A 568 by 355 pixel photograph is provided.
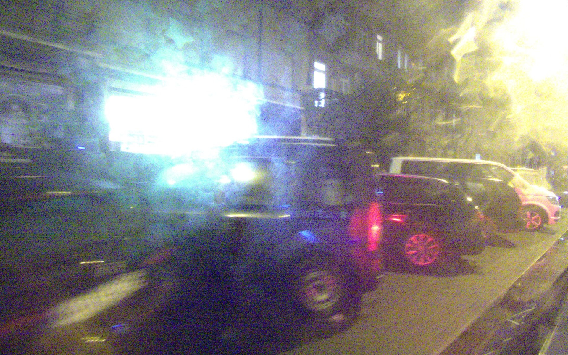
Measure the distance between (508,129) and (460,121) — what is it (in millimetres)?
18500

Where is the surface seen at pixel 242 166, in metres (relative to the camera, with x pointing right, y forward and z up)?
(-0.43, 3.34, 0.09)

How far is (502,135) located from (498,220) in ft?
141

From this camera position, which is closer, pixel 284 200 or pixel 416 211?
pixel 284 200

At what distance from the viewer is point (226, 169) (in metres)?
3.32

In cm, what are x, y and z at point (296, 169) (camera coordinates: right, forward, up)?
(17, 316, 4)

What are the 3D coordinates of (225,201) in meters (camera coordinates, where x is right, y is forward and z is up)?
(-0.60, 3.26, -0.29)

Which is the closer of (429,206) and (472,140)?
(429,206)

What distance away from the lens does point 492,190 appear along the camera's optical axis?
26.0ft

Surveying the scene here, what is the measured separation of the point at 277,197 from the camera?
3.37 m

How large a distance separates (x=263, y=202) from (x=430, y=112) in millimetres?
26734

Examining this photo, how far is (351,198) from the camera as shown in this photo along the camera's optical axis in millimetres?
3028

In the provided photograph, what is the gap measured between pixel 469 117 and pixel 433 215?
111 feet

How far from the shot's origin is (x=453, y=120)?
29.3m

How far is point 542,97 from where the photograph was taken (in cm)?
3107

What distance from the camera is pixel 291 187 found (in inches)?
124

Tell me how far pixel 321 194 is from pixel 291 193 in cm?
41

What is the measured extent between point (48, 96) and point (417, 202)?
16.6m

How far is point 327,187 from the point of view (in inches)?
131

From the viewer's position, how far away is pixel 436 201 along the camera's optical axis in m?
4.85

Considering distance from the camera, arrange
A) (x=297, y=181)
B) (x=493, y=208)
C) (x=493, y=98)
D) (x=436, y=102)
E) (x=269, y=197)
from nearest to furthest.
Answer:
(x=297, y=181) → (x=269, y=197) → (x=493, y=208) → (x=436, y=102) → (x=493, y=98)

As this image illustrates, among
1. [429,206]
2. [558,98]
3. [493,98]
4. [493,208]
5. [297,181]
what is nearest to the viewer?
[297,181]
